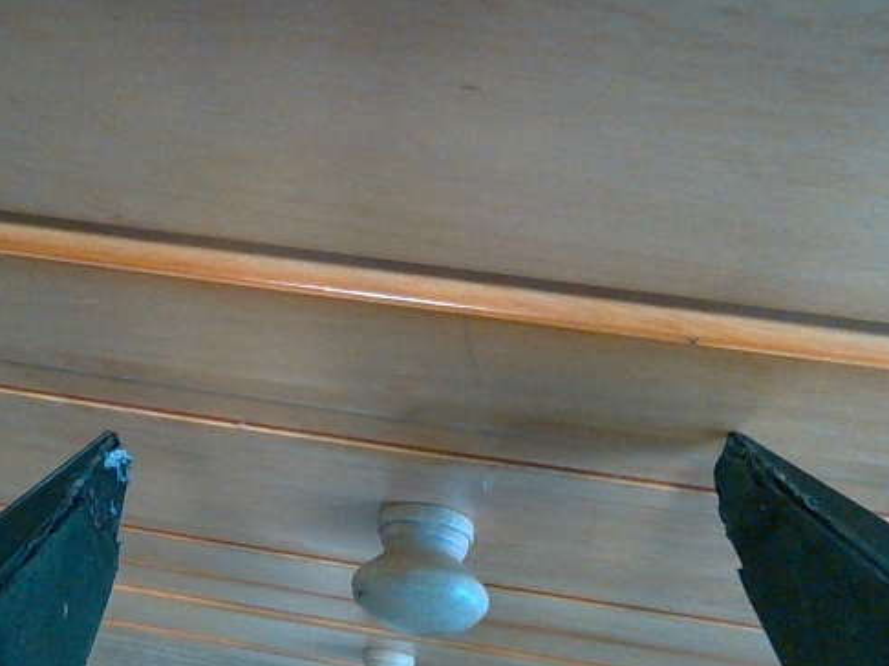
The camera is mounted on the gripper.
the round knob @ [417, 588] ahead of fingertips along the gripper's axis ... 5 mm
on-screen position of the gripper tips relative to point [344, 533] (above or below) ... above
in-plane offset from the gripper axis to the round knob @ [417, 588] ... 4 mm right / 37 mm down
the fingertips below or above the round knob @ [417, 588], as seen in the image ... above
